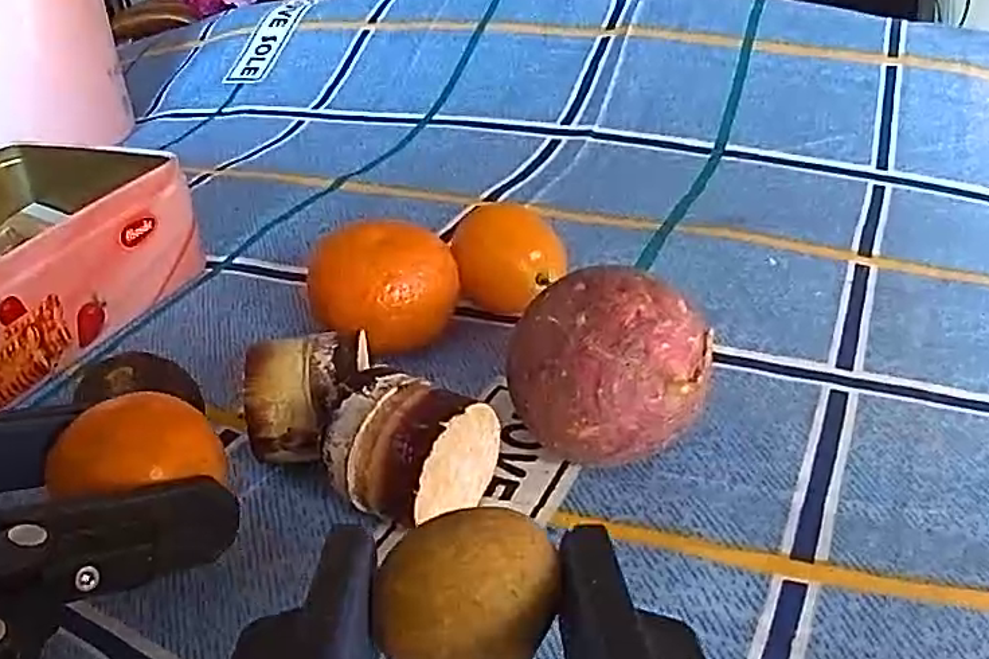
Operator: Would the purple-brown fruit at x=610, y=353 turn out narrow enough for fingers spreading to 2.9 inches? (yes/no)
Robot: yes
Operator: In comparison to the purple-brown fruit at x=610, y=353, how is the yellowish-brown round fruit at x=468, y=589 placed relative to the camera: farther or closer?
Robot: closer
